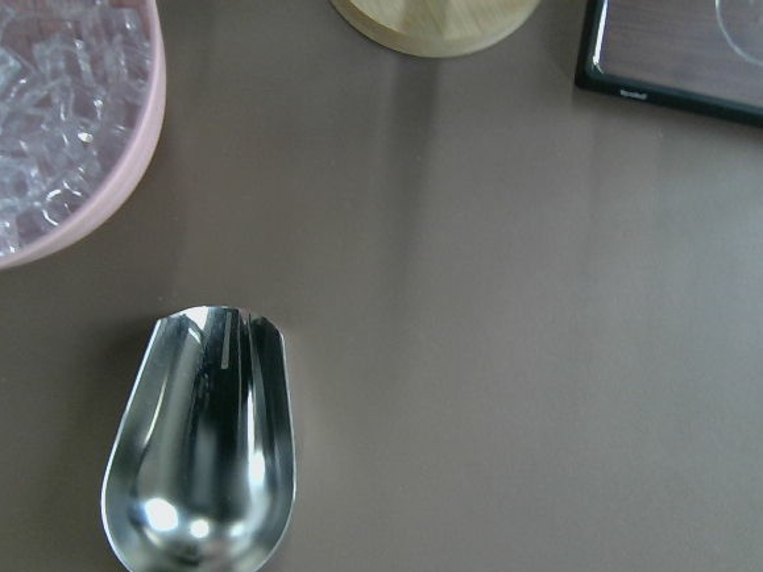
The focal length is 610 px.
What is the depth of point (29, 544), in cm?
35.0
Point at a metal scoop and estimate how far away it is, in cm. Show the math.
Position in the image: (199, 477)
Endpoints: (114, 441), (293, 497)
Span in pixels = √((293 − 114)² + (497 − 441)²) = 188 px
True span ≈ 9.9 cm
Depth = focal length × true span ÷ span in pixels = 610 × 9.9 ÷ 188 = 32.1 cm
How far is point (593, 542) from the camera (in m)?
0.37
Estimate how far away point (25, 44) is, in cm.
31.1
